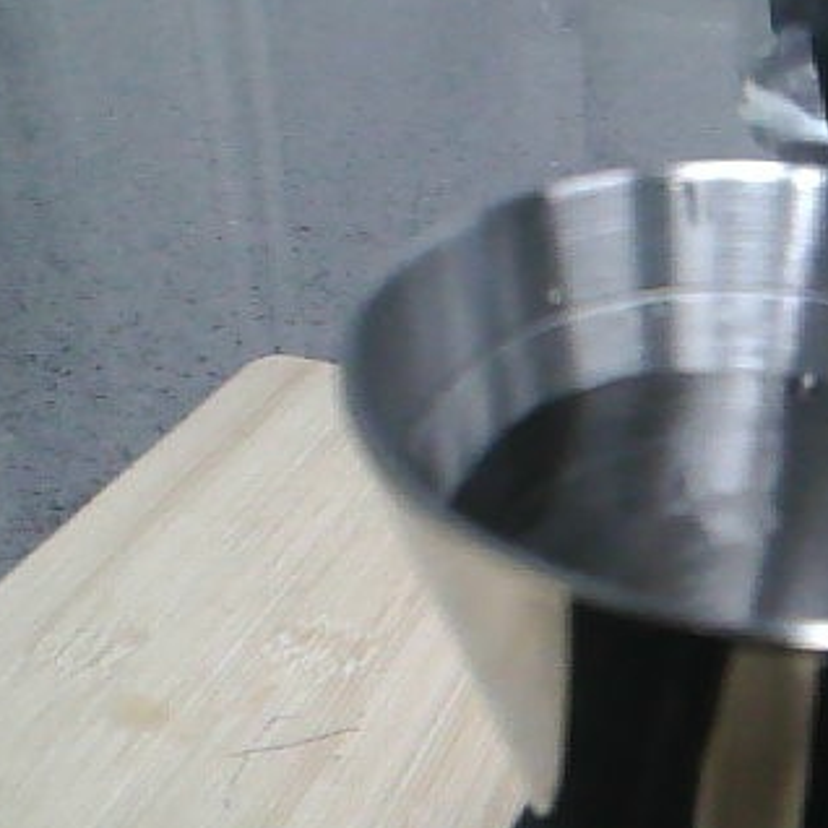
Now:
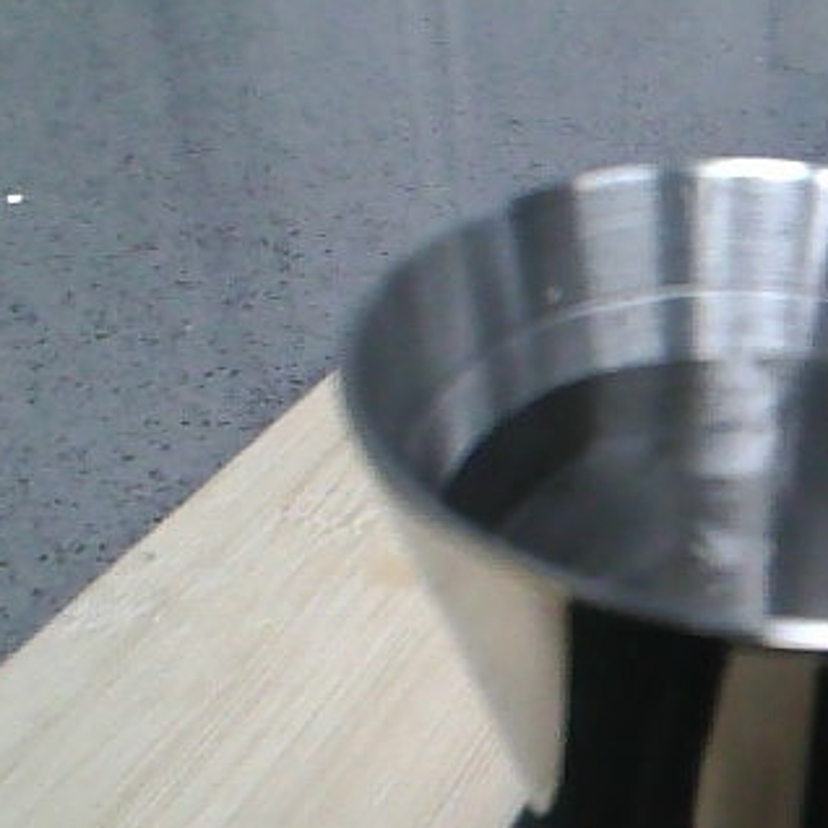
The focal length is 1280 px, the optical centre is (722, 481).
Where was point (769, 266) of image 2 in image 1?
moved
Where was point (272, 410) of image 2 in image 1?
[30, 539]
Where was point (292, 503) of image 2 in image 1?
[39, 644]
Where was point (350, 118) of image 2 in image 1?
[132, 226]
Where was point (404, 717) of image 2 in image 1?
out of view
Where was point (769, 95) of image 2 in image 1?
hidden
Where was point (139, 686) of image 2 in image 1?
out of view
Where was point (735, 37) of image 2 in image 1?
[531, 142]
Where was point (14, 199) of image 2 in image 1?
out of view
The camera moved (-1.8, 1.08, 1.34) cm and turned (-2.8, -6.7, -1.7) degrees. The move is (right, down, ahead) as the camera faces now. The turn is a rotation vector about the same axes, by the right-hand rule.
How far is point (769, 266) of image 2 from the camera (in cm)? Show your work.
Match in image 1: it moved, so can't triangulate
Estimated depth ≈ 9.1 cm
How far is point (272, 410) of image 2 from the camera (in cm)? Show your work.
Match in image 1: (30, 539)
Lens distortion: too large to triangulate
Estimated depth ≈ 29.7 cm
